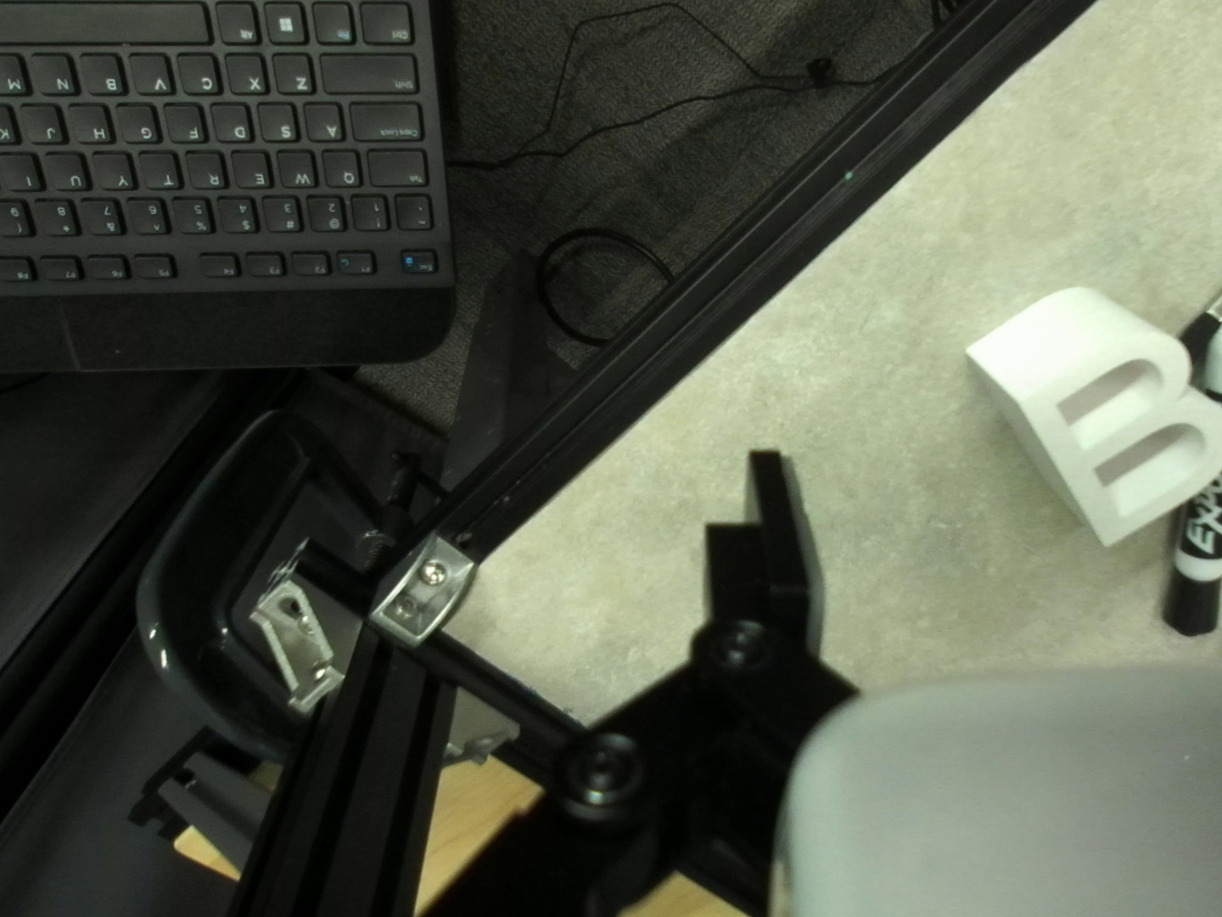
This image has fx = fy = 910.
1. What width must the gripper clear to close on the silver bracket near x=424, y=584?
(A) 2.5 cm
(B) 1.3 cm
(A)
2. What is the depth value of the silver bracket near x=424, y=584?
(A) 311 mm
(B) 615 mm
(A)
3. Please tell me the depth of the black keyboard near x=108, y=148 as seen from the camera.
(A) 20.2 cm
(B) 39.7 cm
(B)
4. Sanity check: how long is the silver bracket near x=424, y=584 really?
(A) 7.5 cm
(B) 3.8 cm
(B)
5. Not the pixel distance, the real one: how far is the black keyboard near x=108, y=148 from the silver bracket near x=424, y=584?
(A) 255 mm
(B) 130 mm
(A)
